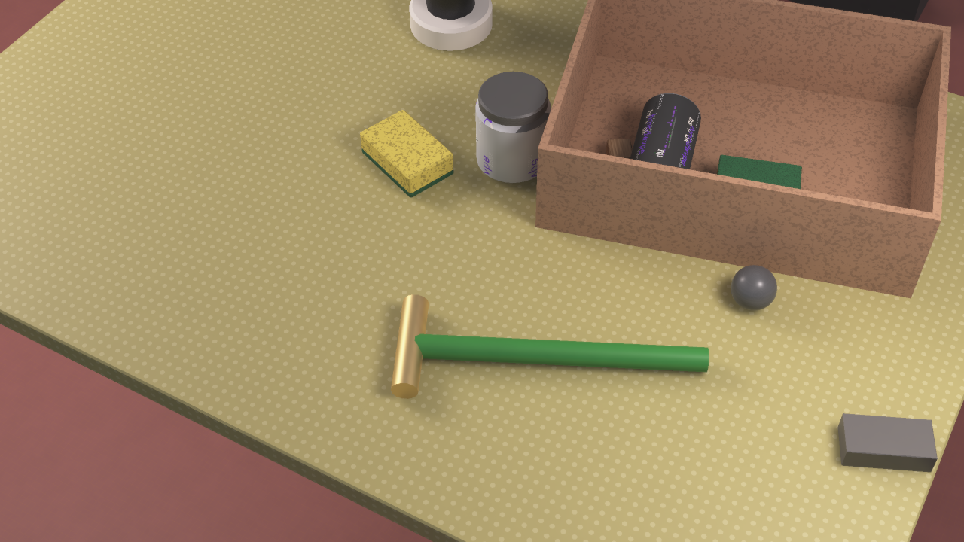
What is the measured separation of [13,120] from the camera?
1.527 meters

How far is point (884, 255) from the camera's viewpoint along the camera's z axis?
1303 mm

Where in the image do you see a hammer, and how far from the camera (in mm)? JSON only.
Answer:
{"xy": [523, 351], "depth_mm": 1272}

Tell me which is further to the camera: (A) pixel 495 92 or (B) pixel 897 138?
(B) pixel 897 138

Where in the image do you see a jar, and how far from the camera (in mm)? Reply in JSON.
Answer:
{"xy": [510, 126], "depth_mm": 1382}

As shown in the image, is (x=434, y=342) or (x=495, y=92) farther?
(x=495, y=92)

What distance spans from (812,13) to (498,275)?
0.471 m

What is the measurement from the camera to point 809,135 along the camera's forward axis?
1.493 metres

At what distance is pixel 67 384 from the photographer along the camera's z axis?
2396mm

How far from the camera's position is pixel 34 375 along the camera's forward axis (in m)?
2.411

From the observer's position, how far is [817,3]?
10.036 feet

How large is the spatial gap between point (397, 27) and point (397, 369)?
0.549 metres

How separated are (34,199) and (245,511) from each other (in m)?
0.925

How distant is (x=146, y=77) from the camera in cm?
157.3

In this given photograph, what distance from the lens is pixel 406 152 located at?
144.0 cm

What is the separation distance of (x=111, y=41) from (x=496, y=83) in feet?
1.738

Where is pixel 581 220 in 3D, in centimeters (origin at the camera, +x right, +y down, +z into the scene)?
(10.7, -5.4, 138.2)

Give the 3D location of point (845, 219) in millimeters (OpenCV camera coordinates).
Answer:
(360, -51, 1280)
